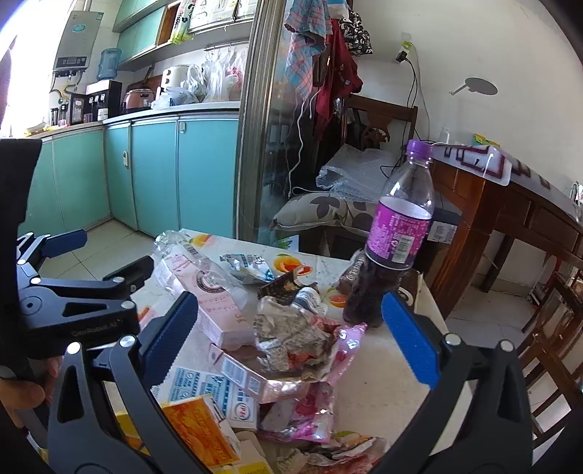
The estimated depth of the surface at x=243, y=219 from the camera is 60.8cm.
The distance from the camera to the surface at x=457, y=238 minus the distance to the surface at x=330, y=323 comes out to 19.3cm.
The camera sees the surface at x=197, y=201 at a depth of 94.5cm.
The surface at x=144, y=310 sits 24.8cm from the camera.
